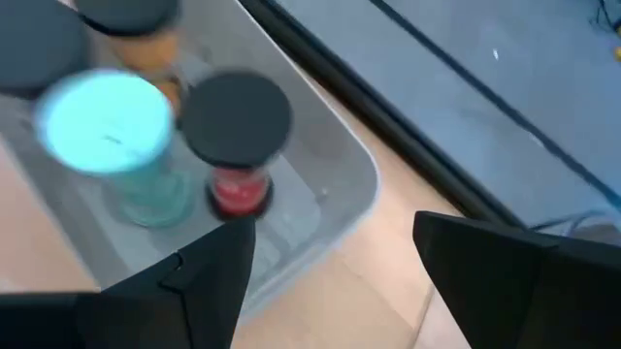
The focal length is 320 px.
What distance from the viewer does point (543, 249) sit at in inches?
2.41

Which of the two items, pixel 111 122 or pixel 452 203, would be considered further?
pixel 452 203

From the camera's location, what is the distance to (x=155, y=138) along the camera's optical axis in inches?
4.90

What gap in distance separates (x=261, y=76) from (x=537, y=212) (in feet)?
5.18

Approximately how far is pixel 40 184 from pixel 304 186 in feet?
0.49

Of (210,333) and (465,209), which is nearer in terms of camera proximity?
(210,333)

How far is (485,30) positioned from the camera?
1.73 m

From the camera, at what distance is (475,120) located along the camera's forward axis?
144.9cm

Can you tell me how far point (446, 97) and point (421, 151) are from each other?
1.36m

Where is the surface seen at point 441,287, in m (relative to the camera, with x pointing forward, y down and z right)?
(0.092, 0.033, 0.038)

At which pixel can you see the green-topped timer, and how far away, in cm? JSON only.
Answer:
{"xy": [105, 122], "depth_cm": 12.0}

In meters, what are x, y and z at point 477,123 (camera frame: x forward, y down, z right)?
(1.448, -0.234, 0.771)

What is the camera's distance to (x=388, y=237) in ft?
0.78

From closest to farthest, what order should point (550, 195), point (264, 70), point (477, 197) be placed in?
point (264, 70), point (477, 197), point (550, 195)

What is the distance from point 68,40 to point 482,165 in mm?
1505

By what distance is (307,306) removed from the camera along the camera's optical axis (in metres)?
0.21

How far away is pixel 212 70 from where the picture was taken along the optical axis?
0.818 ft

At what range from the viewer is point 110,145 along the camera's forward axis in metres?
0.12
